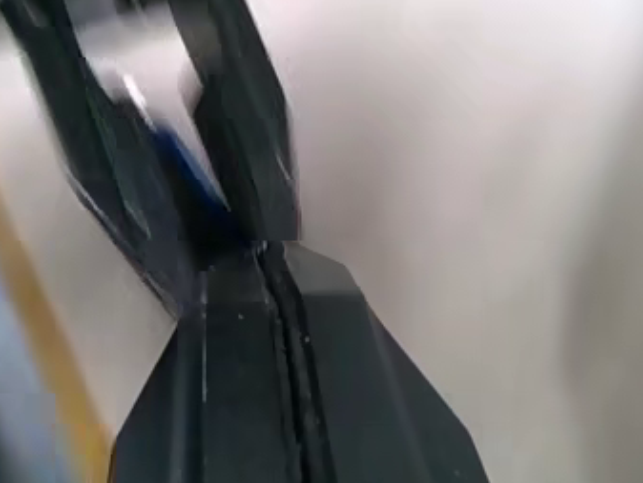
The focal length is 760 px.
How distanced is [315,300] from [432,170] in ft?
0.36

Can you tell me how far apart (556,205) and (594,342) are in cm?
3.4

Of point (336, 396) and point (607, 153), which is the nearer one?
point (336, 396)

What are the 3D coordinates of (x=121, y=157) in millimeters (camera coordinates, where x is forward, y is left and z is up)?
(125, 34, 14)

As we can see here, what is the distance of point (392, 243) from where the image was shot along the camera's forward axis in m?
0.17

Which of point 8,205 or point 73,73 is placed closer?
point 73,73

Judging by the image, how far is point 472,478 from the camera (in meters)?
0.06

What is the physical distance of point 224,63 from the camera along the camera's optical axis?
0.436ft

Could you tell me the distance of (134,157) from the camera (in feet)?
0.41

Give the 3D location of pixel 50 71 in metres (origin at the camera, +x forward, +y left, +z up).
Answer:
(0.120, 0.045, 0.028)

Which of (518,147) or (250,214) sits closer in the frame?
(250,214)

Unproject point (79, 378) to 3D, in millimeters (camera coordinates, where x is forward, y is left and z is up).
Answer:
(142, 47, -27)

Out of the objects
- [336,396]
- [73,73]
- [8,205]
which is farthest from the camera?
[8,205]

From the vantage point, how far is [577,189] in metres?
0.18

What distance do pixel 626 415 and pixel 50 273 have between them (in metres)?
0.12

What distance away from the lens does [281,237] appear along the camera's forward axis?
0.14m

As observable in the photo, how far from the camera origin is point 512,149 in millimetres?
187

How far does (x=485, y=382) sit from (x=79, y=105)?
9.3 cm

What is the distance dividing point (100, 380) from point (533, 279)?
3.63 inches

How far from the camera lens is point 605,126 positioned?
0.19m

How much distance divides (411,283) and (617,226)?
50 millimetres

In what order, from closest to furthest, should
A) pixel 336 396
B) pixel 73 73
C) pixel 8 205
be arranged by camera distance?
pixel 336 396 → pixel 73 73 → pixel 8 205

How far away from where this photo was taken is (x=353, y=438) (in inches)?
2.44
